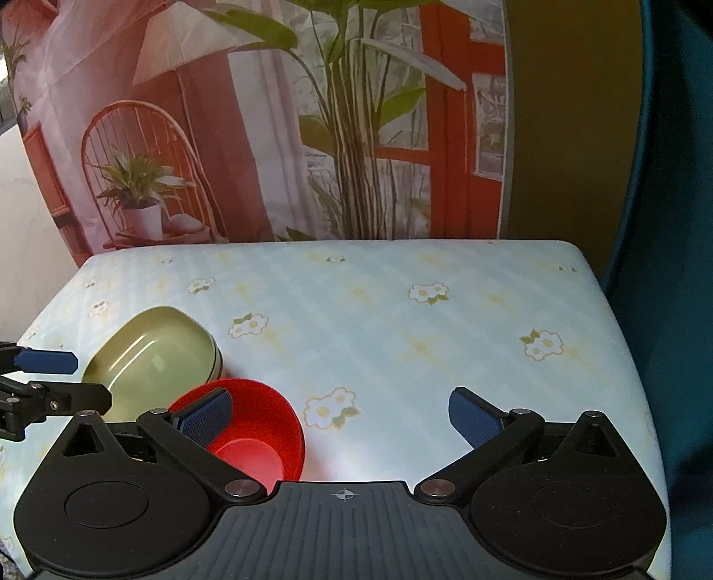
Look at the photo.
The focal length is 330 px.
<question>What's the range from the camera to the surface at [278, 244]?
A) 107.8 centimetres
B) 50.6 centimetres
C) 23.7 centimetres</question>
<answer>B</answer>
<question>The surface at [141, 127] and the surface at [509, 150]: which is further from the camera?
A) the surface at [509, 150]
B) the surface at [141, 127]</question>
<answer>B</answer>
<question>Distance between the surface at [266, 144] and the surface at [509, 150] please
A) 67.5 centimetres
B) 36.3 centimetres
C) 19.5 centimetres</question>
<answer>B</answer>
